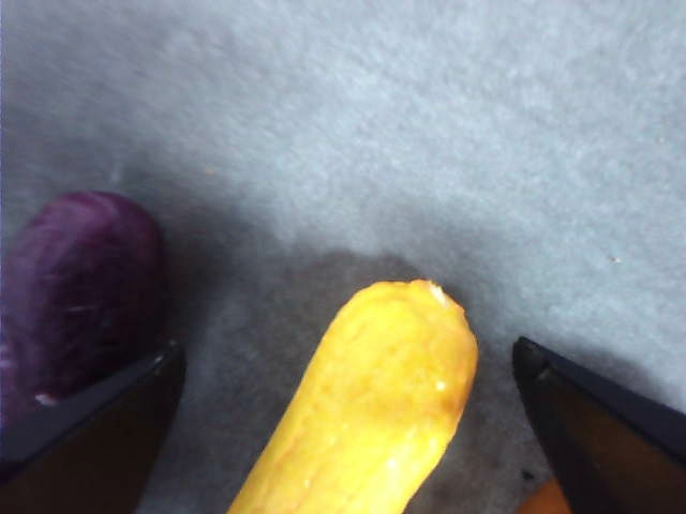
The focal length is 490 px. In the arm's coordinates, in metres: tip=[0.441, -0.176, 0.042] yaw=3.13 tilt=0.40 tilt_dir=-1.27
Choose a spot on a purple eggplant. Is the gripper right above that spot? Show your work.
Purple eggplant: at (76, 288)
Spot straight below the gripper: (350, 356)
Error right in the picture ≈ -0.071 m
Error up in the picture ≈ 0.020 m
Picture right, in the arm's axes = (cos(yaw), sin(yaw)) = (cos(3.13), sin(3.13)) = (-1.000, 0.012)
Picture up, in the arm's axes = (-sin(yaw), cos(yaw)) = (-0.012, -1.000)
Move = error right × picture right + error up × picture up = -0.071 × (-1.000, 0.012) + 0.020 × (-0.012, -1.000) = (0.071, -0.021) m
New position = tip + move = (0.441, -0.176) + (0.071, -0.021) = (0.512, -0.197) m
Distance to move = √(0.071² + (-0.021)²) = 0.074 m
Lined up (within 0.02 m)? 0.074 ≥ 0.02, so no
